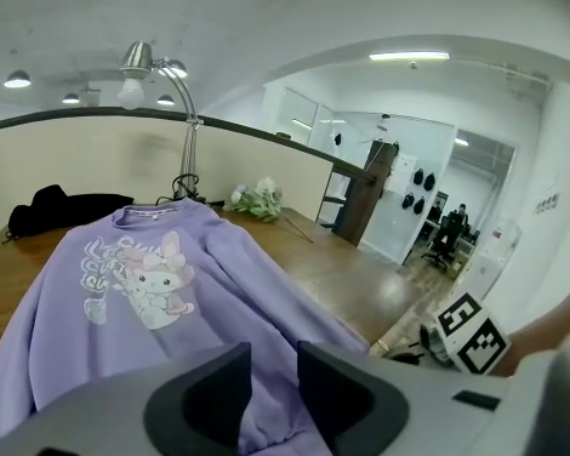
In terms of distance to the camera, between the spot at 429,283 and the spot at 234,263 the larger belongs to the spot at 429,283.
The spot at 395,298 sits 351 mm from the camera.
The nearer to the camera, of the spot at 309,352 and the spot at 148,170, is the spot at 309,352.
Measured from the camera, the spot at 292,211 is 778 mm away.
